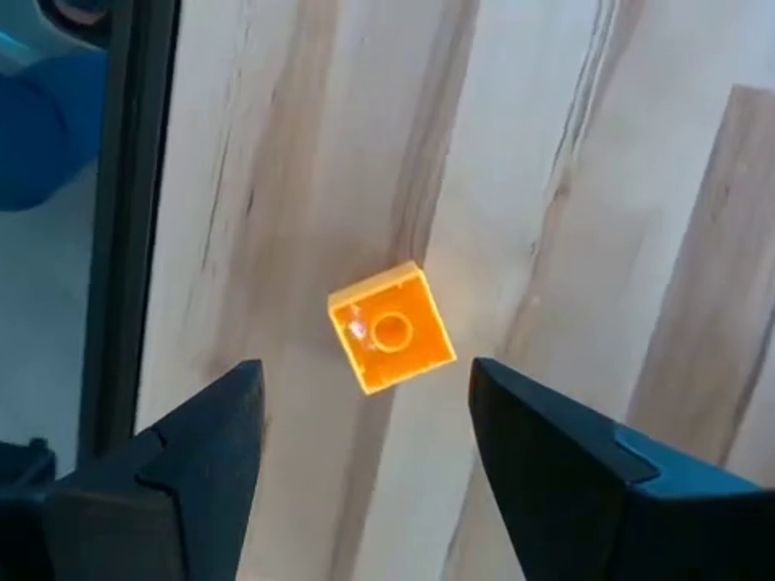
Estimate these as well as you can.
[request] Give me the side offset to the yellow-orange block, measured from the fingertips.
[reply] right 0.3 inches
[request] Forward gap along the tool axis between gripper tips and the yellow-orange block?
Options: 3.8 inches | 2.3 inches
[reply] 2.3 inches
